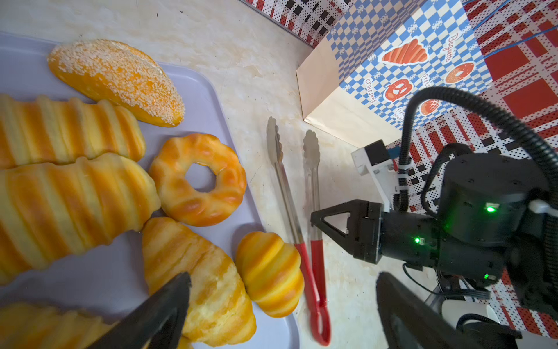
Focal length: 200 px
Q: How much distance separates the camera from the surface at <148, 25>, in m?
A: 0.279 m
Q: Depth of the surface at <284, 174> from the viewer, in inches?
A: 13.2 in
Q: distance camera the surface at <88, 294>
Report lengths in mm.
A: 152 mm
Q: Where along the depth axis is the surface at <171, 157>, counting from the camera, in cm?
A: 20.4 cm
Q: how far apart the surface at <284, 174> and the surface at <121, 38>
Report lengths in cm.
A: 27.6 cm
